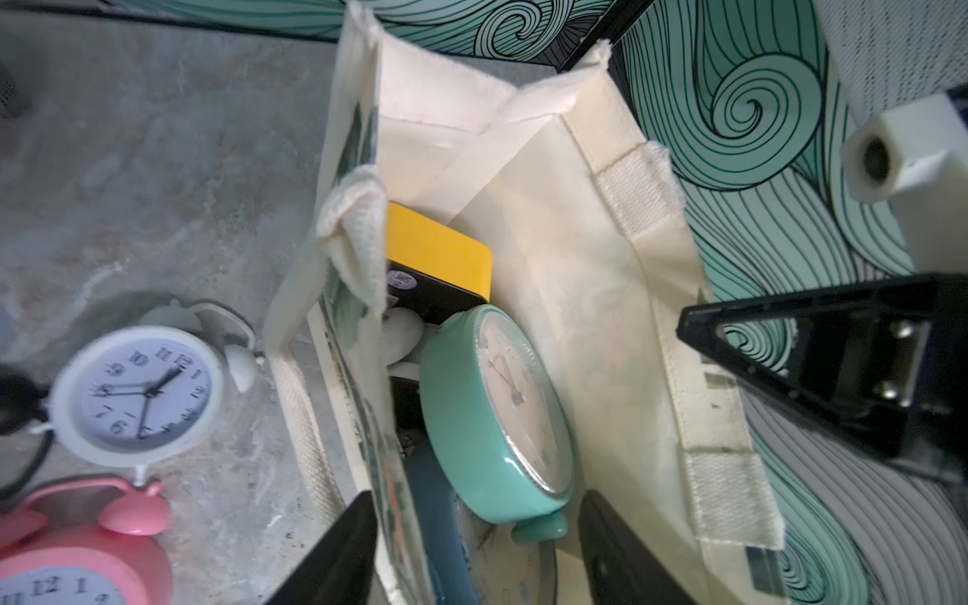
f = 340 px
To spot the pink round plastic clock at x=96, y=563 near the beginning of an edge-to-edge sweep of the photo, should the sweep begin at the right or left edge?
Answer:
Left.
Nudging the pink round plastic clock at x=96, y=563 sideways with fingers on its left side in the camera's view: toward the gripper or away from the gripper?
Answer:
Toward the gripper.
